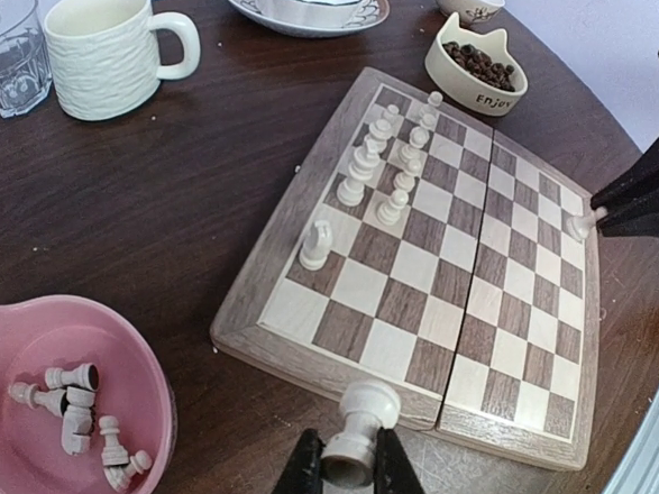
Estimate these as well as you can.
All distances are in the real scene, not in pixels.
Straight-line distance, the point at (295, 423) to the point at (550, 249)?
Answer:
The straight-line distance between the point at (295, 423) and the point at (550, 249) is 251 mm.
Along the viewing direction, how far away is the point at (531, 265)?
Answer:
The range from the camera to the point at (531, 265) is 277 mm.
What's the camera-distance offset of the point at (550, 249) beyond the point at (433, 272)?
Answer:
Relative to the point at (433, 272), the point at (550, 249) is further back by 40 mm.
Can you measure the point at (261, 20) to the point at (325, 344)?
Answer:
The actual distance between the point at (261, 20) and the point at (325, 344) is close to 316 mm.
What distance separates the point at (261, 20) from the camera?
Answer:
The z-distance from the camera to the point at (261, 20) is 333 mm.
Find the depth of the point at (325, 344).
Answer:
Measured from the camera, the point at (325, 344) is 213 mm away.
What's the z-distance of the point at (228, 120) from the camera?
Answer:
Measured from the camera, the point at (228, 120) is 302 mm away.
